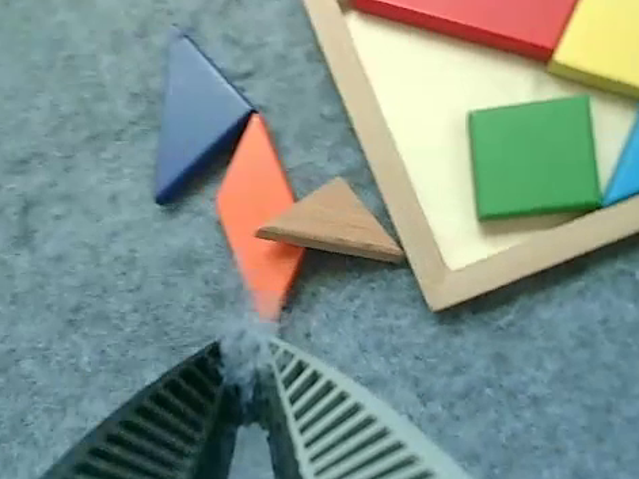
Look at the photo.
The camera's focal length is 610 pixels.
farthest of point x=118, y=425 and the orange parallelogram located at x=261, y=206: orange parallelogram located at x=261, y=206
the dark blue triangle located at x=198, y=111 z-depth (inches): 8.2
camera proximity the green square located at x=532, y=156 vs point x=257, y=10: green square located at x=532, y=156
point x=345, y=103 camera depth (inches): 7.8
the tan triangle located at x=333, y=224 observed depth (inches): 7.4
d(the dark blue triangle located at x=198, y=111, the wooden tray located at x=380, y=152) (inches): 2.5
